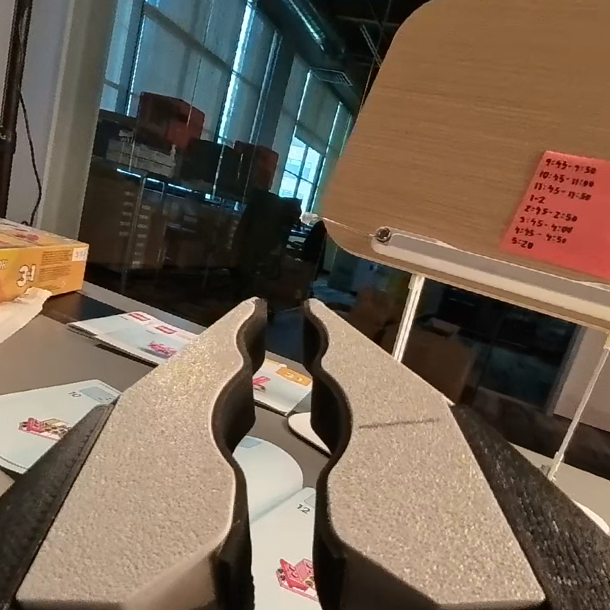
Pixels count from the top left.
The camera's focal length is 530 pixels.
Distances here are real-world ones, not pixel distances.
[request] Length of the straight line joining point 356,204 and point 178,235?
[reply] Roughly 417.3 centimeters in a straight line.
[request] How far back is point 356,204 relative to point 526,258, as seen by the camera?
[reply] Point 356,204 is farther by 6.6 centimeters.
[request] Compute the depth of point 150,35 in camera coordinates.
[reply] Depth: 454.9 centimeters.
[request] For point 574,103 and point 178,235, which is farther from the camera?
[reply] point 178,235
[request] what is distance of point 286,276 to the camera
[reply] Roughly 496.0 centimeters from the viewpoint.
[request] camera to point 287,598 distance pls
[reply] The camera is 22.6 centimeters from point 287,598.
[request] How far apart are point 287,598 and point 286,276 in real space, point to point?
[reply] Close to 475.0 centimeters.
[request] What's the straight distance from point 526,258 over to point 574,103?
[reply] Looks like 11.9 centimeters.
